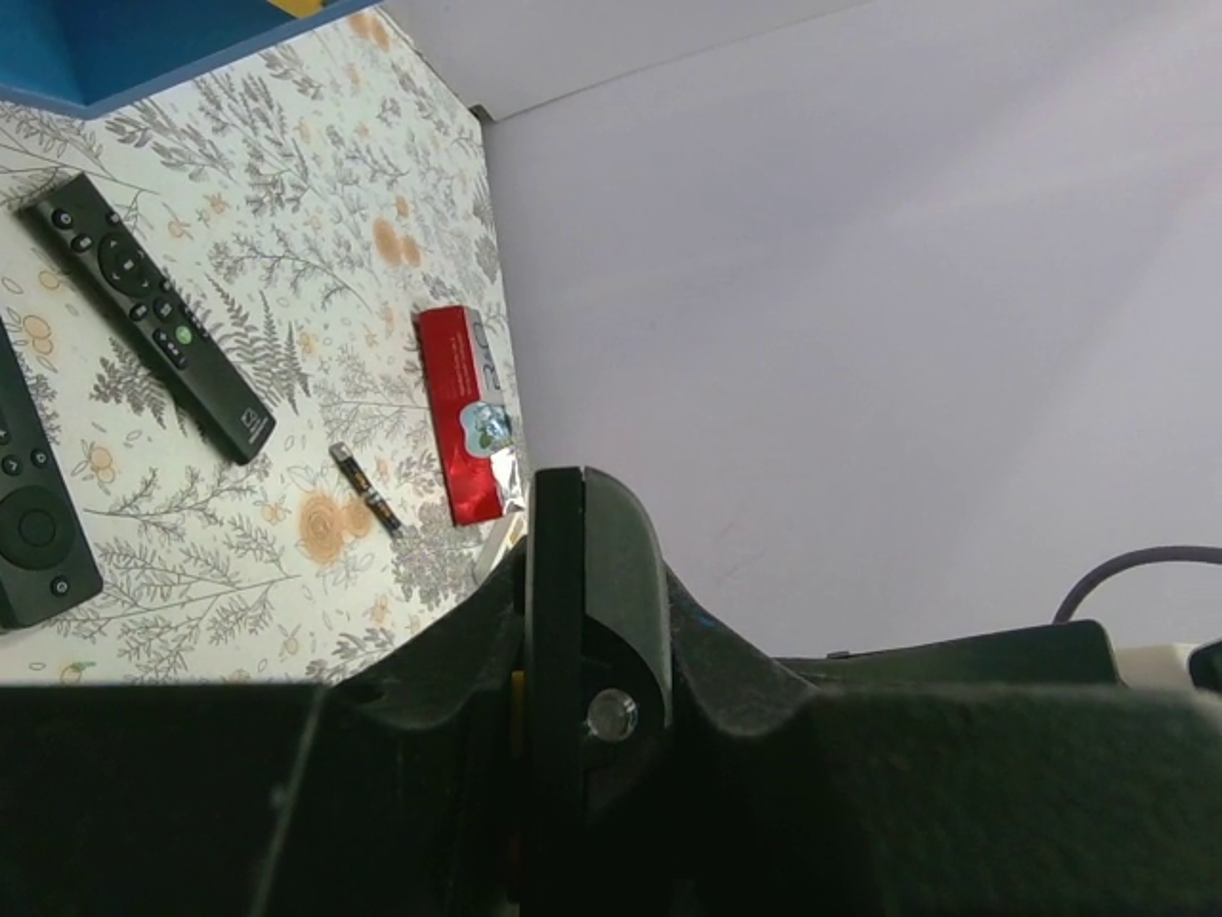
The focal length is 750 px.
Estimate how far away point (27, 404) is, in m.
0.29
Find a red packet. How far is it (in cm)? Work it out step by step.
Position in the image: (472, 428)
Endpoints: (448, 306), (491, 519)
Size in pixels = sqrt((491 - 448)^2 + (519 - 306)^2) = 217 px
Real size: about 18.2 cm
Depth = focal length * real size / size in pixels = 750 * 18.2 / 217 = 62.9 cm
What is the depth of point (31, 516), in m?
0.28
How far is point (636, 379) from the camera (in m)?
0.85
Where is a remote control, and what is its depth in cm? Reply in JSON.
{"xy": [86, 237], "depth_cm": 32.4}
